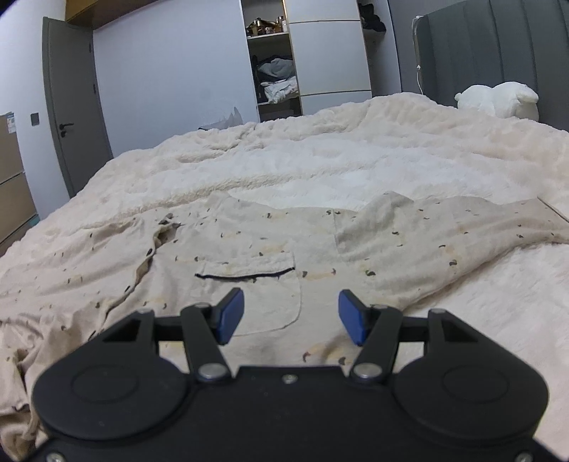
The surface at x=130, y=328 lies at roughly 0.074 meters from the camera.
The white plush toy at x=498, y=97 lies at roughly 0.639 meters from the camera.
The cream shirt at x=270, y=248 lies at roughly 0.309 meters from the camera.
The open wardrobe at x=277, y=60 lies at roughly 1.745 meters from the camera.
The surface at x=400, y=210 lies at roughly 0.350 meters from the camera.
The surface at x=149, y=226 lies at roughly 0.393 meters from the camera.
